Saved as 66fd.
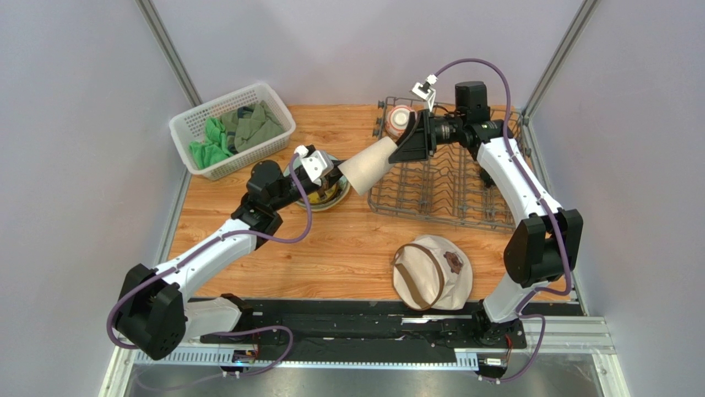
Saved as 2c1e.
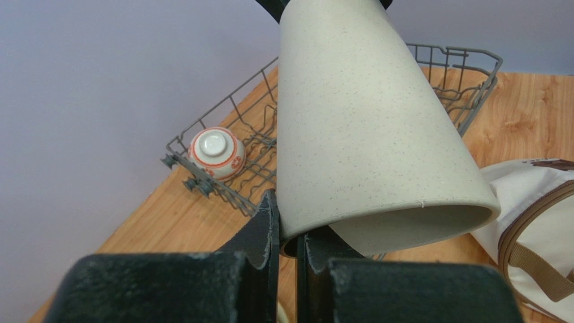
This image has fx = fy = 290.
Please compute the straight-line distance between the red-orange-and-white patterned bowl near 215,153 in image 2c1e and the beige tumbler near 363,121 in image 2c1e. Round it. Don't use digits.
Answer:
forty-five centimetres
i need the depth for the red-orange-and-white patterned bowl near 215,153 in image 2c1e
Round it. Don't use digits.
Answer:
fifty-three centimetres
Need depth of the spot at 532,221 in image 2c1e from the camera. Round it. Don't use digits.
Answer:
twenty-seven centimetres
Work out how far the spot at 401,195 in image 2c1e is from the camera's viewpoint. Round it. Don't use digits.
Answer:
nine centimetres
